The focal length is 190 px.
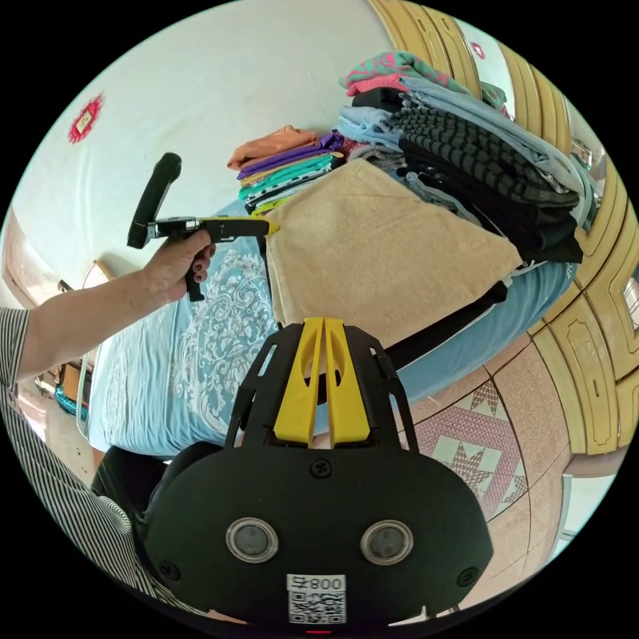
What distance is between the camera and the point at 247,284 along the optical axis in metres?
0.435

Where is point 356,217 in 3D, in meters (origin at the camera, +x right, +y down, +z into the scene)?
(0.058, -0.167, 0.258)

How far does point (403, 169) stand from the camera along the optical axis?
402 mm

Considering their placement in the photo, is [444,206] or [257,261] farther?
[257,261]

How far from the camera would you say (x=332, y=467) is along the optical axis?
0.045 meters

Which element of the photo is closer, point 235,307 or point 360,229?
point 360,229

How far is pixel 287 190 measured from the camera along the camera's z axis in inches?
20.63

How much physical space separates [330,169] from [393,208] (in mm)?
424

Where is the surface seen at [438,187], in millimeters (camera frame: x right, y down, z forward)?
(271, -313, 302)

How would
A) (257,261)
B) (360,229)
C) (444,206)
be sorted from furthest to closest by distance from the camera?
(257,261), (444,206), (360,229)

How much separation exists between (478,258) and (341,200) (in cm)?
23.1

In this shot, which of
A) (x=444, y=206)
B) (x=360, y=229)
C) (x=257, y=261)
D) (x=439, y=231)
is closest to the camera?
(x=439, y=231)

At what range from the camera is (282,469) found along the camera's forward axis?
44 millimetres

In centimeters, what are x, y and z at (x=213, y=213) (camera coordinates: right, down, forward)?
(-57.6, -61.6, 82.4)

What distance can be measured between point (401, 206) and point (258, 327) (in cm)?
33.2

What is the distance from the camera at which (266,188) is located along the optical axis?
0.500 m

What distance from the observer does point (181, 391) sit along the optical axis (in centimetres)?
36.8

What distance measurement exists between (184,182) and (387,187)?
0.991 meters

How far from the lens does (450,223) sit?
0.624 ft

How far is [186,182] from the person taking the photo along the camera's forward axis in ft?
2.046

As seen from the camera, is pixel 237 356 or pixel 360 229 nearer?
pixel 360 229

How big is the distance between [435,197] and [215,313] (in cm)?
61.6

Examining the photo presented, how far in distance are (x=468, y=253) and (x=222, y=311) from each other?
0.489m
